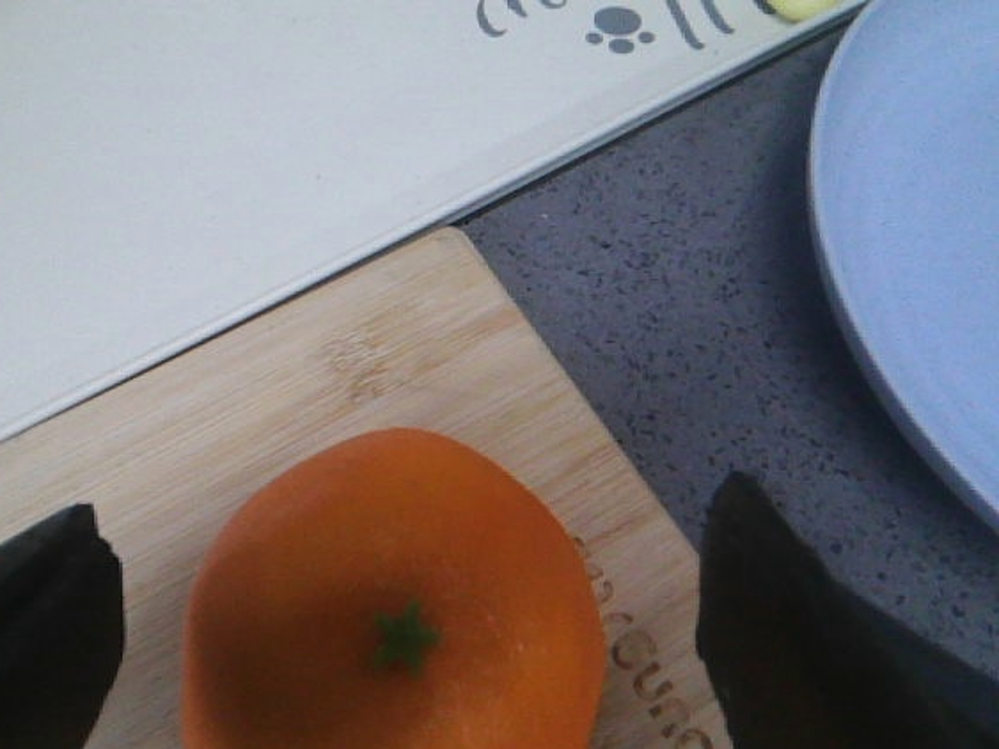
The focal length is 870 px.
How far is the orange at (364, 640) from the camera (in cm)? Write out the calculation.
Real size ≈ 7.0 cm
Endpoints: (185, 640), (602, 640)
Size in the image = 602 - 185 = 417 px
Distance = focal length · real size / size in the image = 870 · 7.0 / 417 = 14.6 cm
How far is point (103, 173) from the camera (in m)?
0.253
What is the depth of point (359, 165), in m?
0.255
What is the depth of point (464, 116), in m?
0.263
